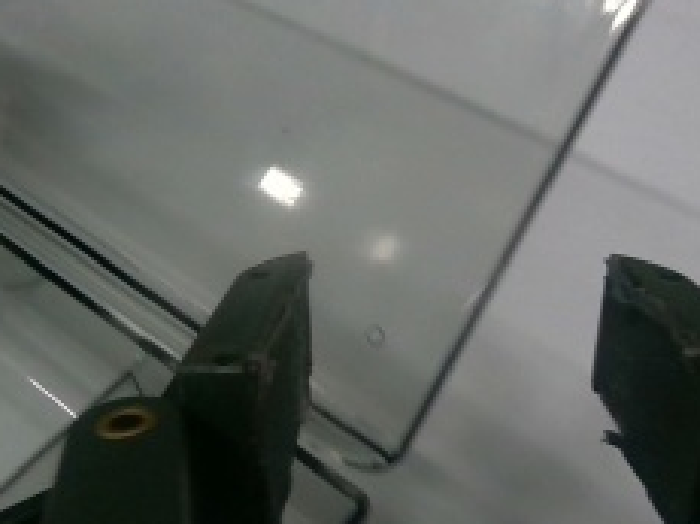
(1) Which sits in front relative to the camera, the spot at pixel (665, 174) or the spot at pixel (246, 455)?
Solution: spot at pixel (246, 455)
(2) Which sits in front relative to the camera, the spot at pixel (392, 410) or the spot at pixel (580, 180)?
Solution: spot at pixel (392, 410)
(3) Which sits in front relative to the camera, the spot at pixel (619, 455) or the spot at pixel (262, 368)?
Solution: spot at pixel (262, 368)
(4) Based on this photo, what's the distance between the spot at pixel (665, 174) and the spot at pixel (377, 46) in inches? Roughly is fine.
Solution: 5
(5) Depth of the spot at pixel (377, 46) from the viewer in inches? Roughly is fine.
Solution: 10
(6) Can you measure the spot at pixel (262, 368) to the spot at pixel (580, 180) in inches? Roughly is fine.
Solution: 7
